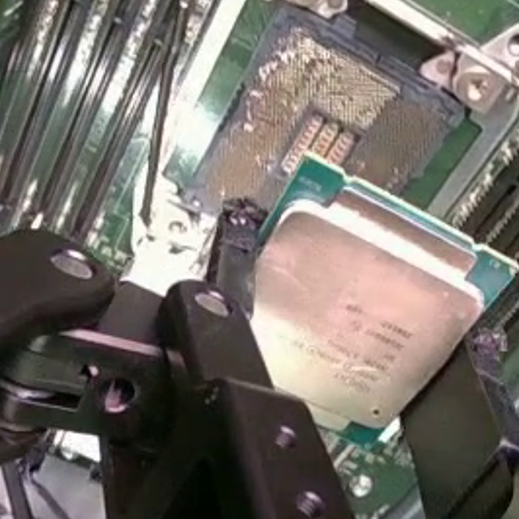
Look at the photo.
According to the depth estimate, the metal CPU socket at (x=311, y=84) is 18.6 cm from the camera.
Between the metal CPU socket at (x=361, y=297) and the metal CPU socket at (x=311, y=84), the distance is 6.7 cm.
